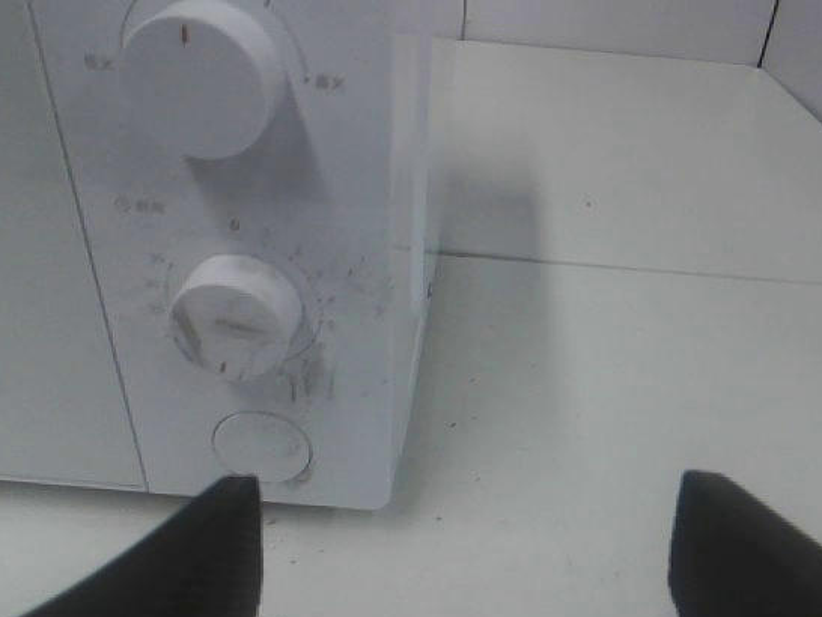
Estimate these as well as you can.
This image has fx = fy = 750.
Q1. Would the right arm have the shorter reach to the timer knob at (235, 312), if arms stood at the photo's left and right edges? Answer in JSON.
A1. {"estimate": "no"}

Q2. The timer knob would end up on which side, right or left, if the picture were turned through 180°? Answer in JSON.
A2. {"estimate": "right"}

Q3. In image coordinates where y increases downward, which object has the bigger y value: the round button at (262, 444) or the timer knob? Answer in JSON.
A3. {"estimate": "the round button"}

Q4. Placing a thin print of this photo face up on a lightbox and looking down, which side would the round button at (262, 444) appear on: left or right? Answer in JSON.
A4. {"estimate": "left"}

